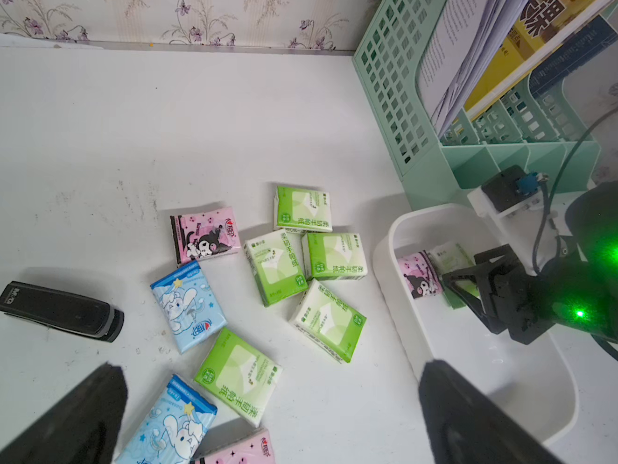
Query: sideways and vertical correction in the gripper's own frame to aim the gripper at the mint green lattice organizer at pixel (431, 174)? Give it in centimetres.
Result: right by 22.1; down by 8.4
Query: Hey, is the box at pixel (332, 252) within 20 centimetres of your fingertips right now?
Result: no
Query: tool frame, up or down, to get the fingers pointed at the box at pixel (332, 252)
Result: down
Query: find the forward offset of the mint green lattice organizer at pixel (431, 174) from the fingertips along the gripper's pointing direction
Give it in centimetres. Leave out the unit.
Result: 34.7
